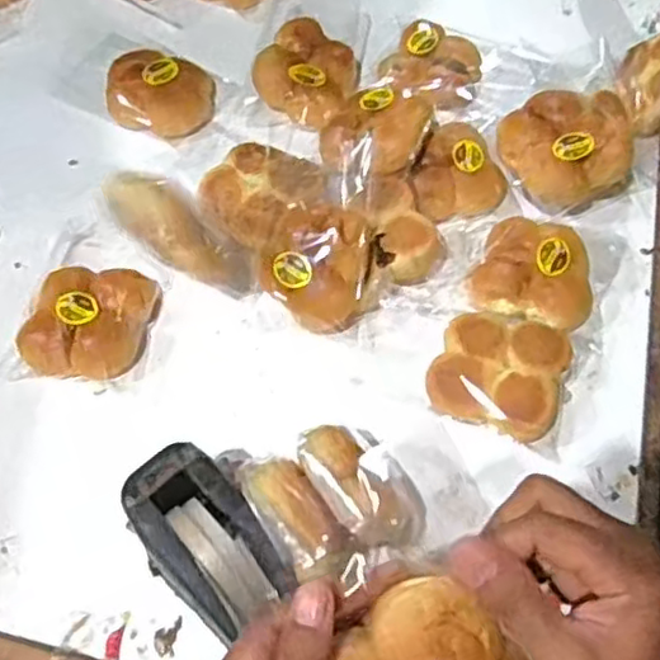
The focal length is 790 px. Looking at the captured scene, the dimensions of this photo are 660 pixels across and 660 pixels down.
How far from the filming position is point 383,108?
758 millimetres

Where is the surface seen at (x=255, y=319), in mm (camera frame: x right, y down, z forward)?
(-70, -11, 757)

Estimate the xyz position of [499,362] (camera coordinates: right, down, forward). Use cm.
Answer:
(14.6, 2.7, 67.0)

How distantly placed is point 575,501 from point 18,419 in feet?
1.75

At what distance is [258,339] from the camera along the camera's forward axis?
0.75m

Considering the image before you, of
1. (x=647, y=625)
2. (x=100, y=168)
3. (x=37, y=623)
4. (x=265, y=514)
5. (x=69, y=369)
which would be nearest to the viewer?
(x=647, y=625)

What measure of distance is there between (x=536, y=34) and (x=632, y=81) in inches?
6.06

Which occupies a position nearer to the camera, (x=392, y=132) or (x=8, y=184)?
(x=392, y=132)

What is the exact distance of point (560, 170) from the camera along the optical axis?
726mm

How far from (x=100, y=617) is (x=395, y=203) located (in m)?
0.43

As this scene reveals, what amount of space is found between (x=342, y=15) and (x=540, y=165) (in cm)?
34.8

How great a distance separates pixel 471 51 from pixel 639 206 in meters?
0.27

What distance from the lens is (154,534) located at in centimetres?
57.9

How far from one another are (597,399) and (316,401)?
25.0 centimetres

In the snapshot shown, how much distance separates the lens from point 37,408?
731mm

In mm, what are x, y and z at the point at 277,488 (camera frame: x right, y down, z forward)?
(-37, 114, 585)

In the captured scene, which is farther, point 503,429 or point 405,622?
point 503,429

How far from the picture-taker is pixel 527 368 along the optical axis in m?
0.67

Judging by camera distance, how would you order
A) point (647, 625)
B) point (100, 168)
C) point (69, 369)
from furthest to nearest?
point (100, 168), point (69, 369), point (647, 625)

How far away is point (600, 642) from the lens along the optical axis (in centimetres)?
32.5

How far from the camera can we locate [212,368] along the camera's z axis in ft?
2.43

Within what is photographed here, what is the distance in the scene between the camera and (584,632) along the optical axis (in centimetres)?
32.7
